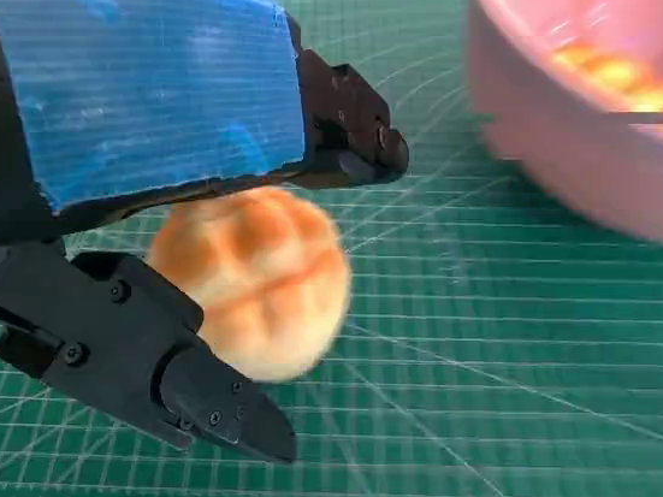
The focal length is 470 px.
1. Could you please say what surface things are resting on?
A green mat with white grid lines
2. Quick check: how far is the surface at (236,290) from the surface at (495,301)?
110 mm.
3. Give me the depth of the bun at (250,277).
148 mm.
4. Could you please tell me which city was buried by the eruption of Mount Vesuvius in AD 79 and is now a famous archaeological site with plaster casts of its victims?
That city was Pompeii.
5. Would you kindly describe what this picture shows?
A black gripper with a blue covering on one part is positioned around a round, golden-brown bun on a green gridded mat, with a pink bowl holding something orange and yellow at the upper right.
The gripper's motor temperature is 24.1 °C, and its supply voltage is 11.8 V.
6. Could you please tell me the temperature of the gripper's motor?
The gripper's motor temperature is 24.1 °C.
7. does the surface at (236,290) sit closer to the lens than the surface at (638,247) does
Yes.
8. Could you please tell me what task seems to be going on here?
Picking up a bun
